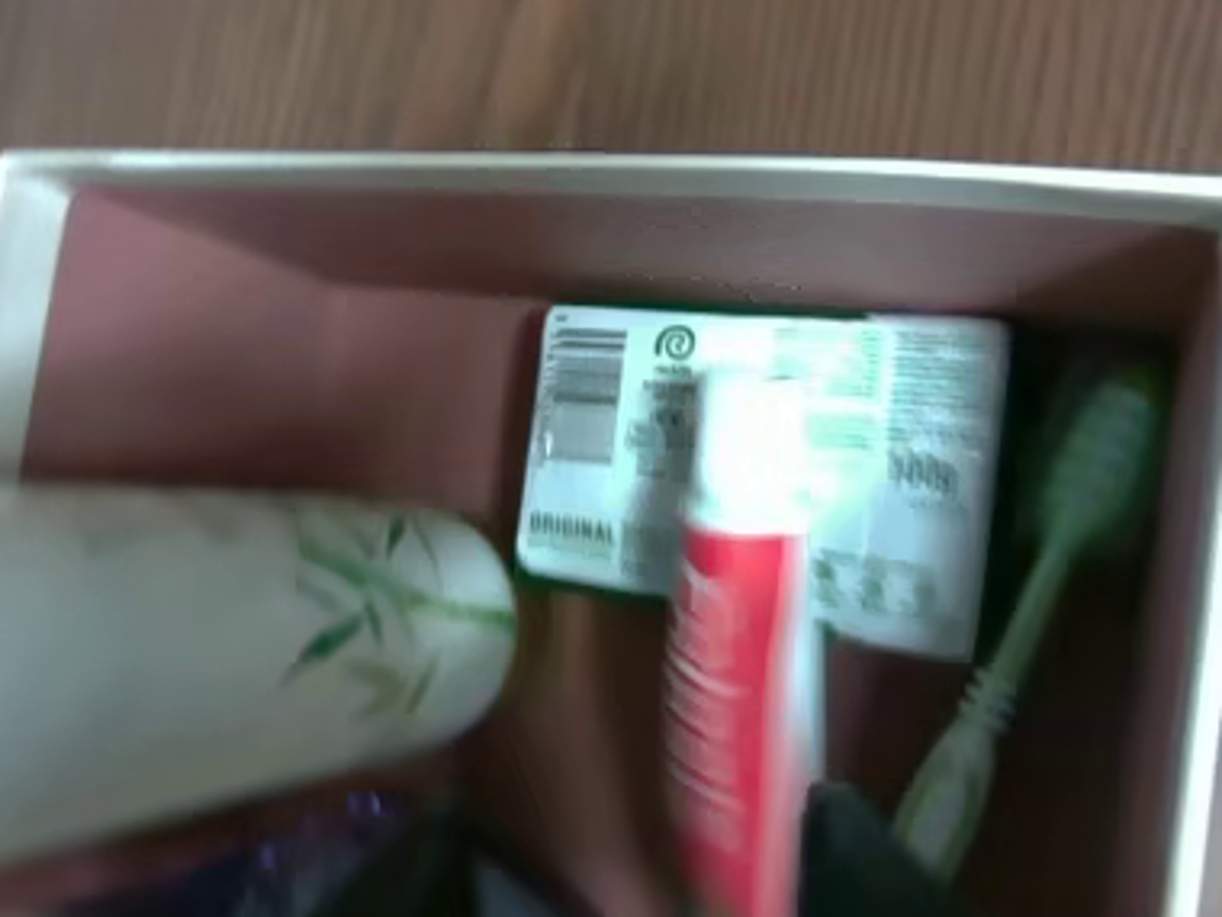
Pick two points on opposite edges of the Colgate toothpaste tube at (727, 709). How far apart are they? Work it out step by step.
Real size ≈ 2.4 cm
Endpoints: (667, 709), (818, 709)
Apparent size = 818 - 667 = 151 px
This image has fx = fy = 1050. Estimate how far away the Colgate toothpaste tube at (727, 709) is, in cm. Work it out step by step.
Distance from the camera = focal length × real size / apparent size = 1050 × 2.4 / 151 = 16.7 cm
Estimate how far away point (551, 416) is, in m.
0.20
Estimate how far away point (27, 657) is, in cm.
11.1
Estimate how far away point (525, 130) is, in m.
0.25
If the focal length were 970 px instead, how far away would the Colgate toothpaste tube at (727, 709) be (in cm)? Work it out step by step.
Distance from the camera = focal length × real size / apparent size = 970 × 2.4 / 151 = 15.4 cm
